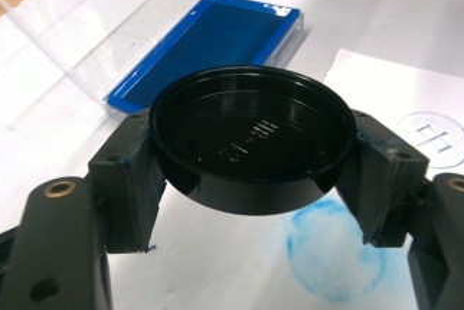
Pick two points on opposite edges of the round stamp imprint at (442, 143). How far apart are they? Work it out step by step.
Real span: about 3.7 cm
Edge pixels: (415, 113), (461, 163)
Span in the image = sqrt((461 - 415)^2 + (163 - 113)^2) = 68 px
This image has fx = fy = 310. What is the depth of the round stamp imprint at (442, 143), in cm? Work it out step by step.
Depth = focal length * real span / span in the image = 310 * 3.7 / 68 = 16.9 cm
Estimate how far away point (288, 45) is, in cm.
23.3
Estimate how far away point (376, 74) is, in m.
0.208
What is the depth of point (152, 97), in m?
0.209
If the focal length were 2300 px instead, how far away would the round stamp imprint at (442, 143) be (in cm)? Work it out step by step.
Depth = focal length * real span / span in the image = 2300 * 3.7 / 68 = 125.1 cm
